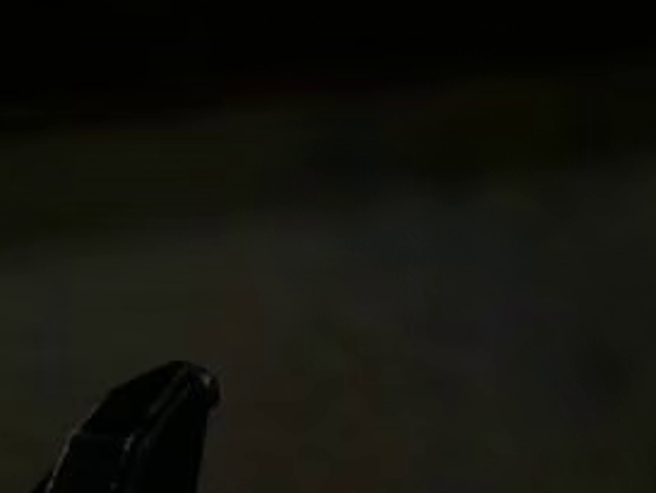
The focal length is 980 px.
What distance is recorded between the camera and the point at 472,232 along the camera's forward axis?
249 millimetres

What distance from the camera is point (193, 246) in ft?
0.783

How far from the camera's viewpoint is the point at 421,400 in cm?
28.5

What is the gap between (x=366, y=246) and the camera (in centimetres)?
24.7

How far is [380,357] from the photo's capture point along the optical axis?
272mm

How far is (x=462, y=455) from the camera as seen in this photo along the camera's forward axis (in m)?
0.302

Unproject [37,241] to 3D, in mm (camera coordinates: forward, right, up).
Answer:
(231, -67, 1)

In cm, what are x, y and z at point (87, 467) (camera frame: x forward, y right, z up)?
(8.3, -2.0, -1.9)

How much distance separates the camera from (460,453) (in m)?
0.302

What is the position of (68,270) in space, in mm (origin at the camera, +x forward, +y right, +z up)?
(238, -62, -6)

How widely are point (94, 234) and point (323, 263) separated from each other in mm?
56

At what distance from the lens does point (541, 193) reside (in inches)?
9.56

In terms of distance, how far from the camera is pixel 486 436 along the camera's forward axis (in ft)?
0.979
